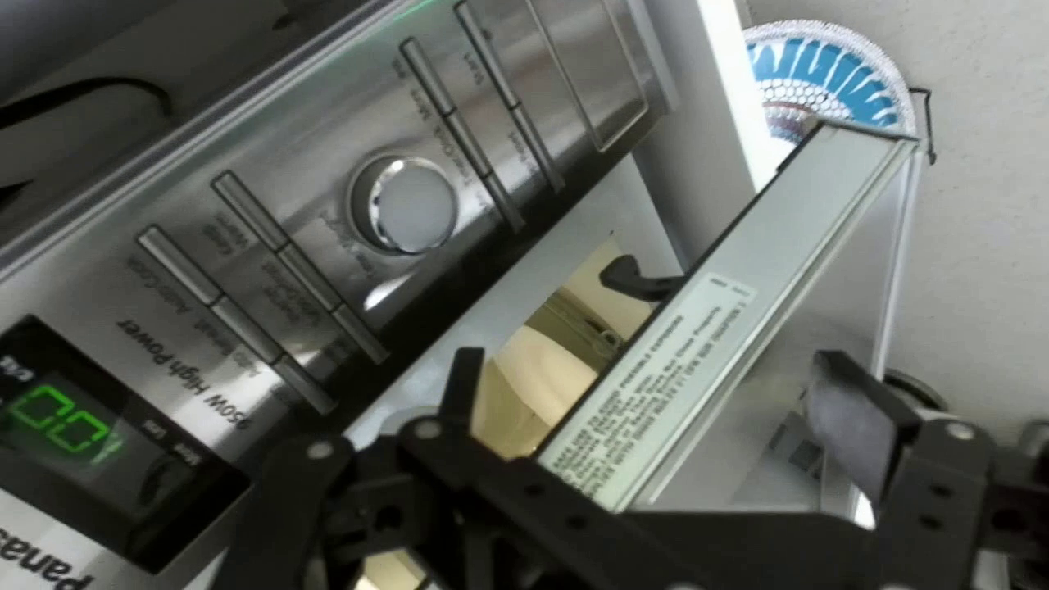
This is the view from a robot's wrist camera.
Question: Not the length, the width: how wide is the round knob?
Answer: 30 mm

